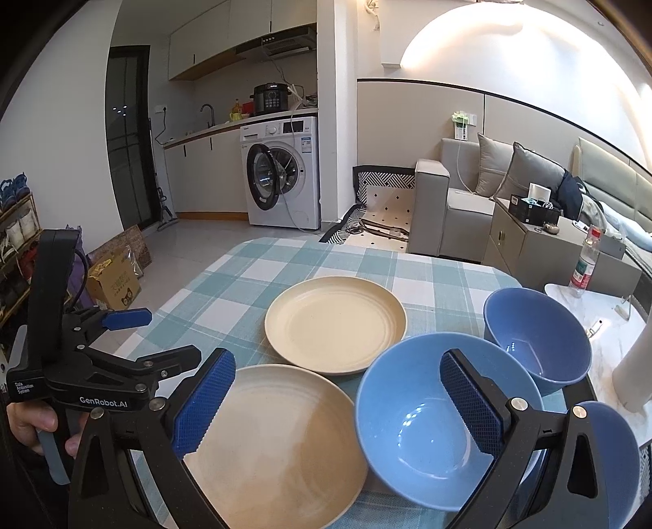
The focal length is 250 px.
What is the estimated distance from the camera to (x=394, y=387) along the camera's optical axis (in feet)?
0.704

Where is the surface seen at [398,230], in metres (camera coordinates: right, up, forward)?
(0.443, 0.375, 1.770)

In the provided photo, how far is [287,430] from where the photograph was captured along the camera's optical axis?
0.222 metres

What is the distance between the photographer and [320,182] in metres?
1.632

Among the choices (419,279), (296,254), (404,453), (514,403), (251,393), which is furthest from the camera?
(296,254)

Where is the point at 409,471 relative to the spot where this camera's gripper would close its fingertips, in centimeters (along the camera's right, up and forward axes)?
(6.4, -13.6, 4.2)

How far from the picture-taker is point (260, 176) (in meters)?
1.651

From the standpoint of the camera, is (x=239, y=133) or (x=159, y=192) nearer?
(x=239, y=133)

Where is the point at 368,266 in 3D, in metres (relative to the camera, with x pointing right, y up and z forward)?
(0.063, 0.029, 0.505)

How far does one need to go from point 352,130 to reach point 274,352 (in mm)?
1872

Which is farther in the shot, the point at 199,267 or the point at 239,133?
the point at 239,133

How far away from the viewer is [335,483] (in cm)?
17.2

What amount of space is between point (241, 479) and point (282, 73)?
259.6 cm

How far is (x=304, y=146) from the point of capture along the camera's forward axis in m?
1.473

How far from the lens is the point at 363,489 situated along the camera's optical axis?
0.172 m

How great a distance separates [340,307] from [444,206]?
109.8cm

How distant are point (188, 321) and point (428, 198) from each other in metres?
1.242

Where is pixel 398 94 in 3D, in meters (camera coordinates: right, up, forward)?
(0.482, 1.482, 1.524)

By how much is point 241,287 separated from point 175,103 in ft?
9.353

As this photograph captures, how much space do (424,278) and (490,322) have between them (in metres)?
0.206

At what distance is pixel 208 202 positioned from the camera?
2117 mm

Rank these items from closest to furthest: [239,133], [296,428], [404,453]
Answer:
[404,453]
[296,428]
[239,133]

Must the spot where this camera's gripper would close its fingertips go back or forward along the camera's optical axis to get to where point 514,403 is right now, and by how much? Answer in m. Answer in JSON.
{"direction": "back", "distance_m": 0.067}

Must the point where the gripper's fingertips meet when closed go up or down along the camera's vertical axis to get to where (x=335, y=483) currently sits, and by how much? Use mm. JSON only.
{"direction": "down", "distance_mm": 147}

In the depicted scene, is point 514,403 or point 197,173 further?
point 197,173

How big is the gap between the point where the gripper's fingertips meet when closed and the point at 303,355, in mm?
199

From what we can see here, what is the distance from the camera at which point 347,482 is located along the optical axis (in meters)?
0.168
